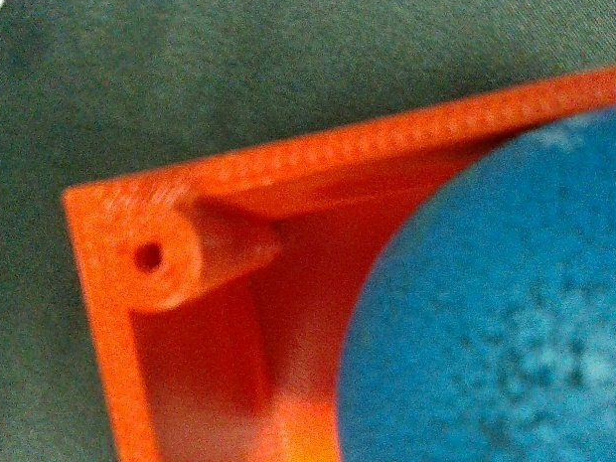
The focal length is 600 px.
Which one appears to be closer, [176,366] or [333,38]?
[176,366]

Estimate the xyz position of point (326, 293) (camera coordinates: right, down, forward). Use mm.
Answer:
(4, 14, 135)

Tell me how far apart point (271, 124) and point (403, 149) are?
0.275 ft

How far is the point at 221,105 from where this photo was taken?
13.7cm

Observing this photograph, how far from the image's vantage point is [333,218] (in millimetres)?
135

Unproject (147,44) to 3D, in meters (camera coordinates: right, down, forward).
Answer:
(-0.036, -0.042, 0.137)

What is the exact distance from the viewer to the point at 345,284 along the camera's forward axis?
135mm

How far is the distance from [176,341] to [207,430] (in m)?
0.014

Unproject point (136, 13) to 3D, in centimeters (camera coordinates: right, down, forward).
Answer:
(-3.8, -4.9, 13.7)

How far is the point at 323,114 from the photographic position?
13.6 centimetres

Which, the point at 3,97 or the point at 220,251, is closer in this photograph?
the point at 220,251

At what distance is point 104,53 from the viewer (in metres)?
0.137

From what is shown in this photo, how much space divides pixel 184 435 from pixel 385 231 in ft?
0.255

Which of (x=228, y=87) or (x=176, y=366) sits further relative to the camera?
(x=228, y=87)

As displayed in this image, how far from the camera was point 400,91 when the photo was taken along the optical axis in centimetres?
13.5

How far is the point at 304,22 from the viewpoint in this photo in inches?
5.35

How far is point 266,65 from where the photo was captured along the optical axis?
0.447 feet

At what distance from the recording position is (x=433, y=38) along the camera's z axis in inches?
5.32

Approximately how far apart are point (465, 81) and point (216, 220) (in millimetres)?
90

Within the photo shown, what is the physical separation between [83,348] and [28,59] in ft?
0.218
